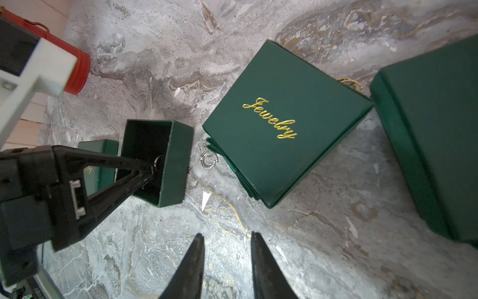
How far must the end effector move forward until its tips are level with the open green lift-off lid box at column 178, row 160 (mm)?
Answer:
89 mm
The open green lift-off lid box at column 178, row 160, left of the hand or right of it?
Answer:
left
